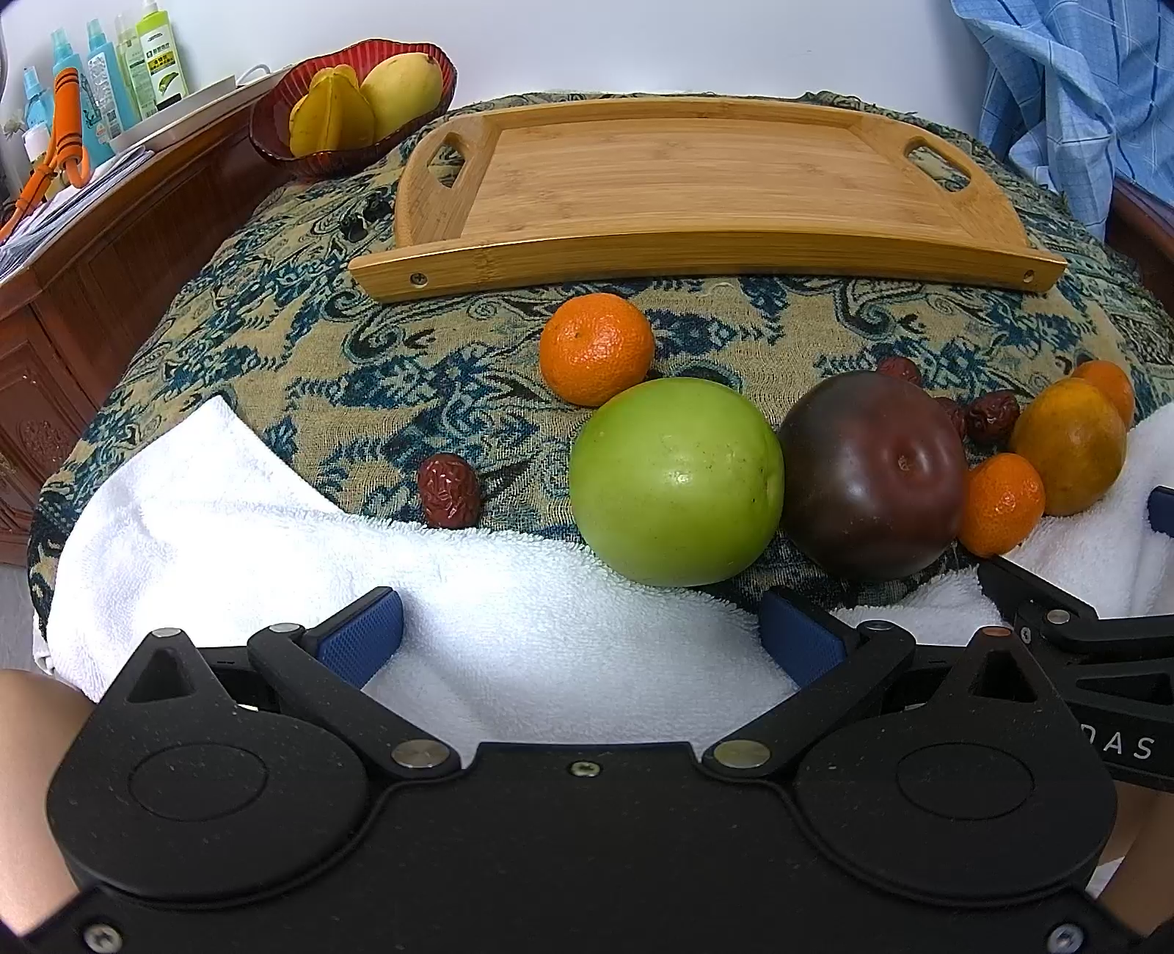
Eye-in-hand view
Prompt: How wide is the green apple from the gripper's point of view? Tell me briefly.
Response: The green apple is approximately 5.7 centimeters in width.

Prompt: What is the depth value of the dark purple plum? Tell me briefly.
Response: In this image, the depth of the dark purple plum is roughly 13.3 centimeters.

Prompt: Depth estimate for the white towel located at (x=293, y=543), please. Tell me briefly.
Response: The white towel located at (x=293, y=543) sits 16.3 centimeters from the camera.

